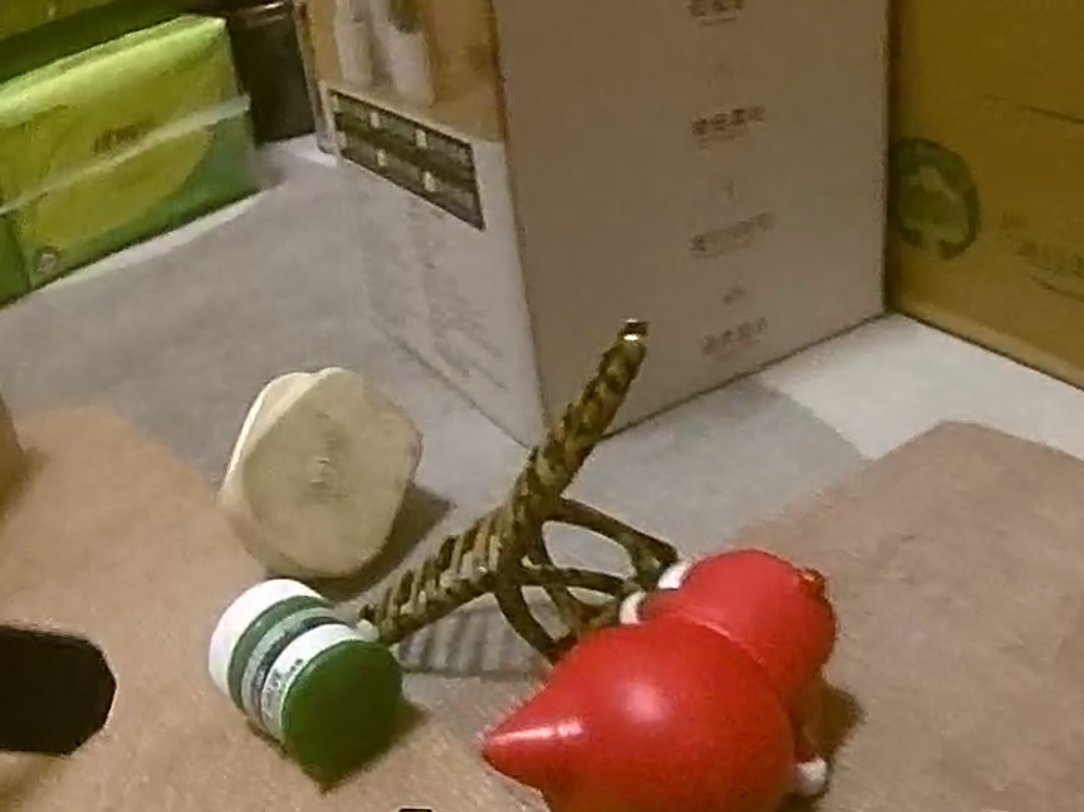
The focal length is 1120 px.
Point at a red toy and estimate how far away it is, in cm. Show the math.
Location: (668, 733)
Opposite edges: (608, 627), (789, 793)
Apparent span = √((789 - 608)² + (793 - 627)²) = 246 px
Physical span ≈ 4.3 cm
Distance from the camera = focal length · physical span / apparent span = 1120 · 4.3 / 246 = 19.6 cm
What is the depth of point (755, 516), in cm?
28.5
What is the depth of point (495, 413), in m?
0.322
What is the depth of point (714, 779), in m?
0.182
